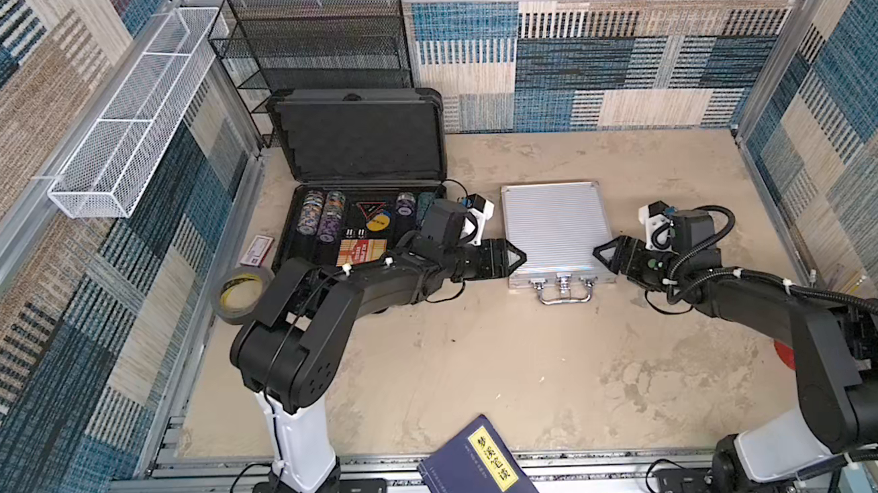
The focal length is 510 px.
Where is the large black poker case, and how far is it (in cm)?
(363, 168), 106.9 cm
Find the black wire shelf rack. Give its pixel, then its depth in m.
(264, 48), 1.076 m
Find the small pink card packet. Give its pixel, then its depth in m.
(258, 247), 1.027 m
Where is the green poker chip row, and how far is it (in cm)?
(425, 204), 105.4 cm
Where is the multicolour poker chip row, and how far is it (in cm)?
(321, 210), 105.2 cm
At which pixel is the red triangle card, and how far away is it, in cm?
(369, 208), 107.5 cm
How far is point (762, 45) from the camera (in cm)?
109.2
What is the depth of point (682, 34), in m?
1.074
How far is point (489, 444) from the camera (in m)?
0.788
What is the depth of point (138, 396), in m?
0.833
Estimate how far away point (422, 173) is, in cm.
106.8
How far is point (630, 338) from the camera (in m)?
0.914
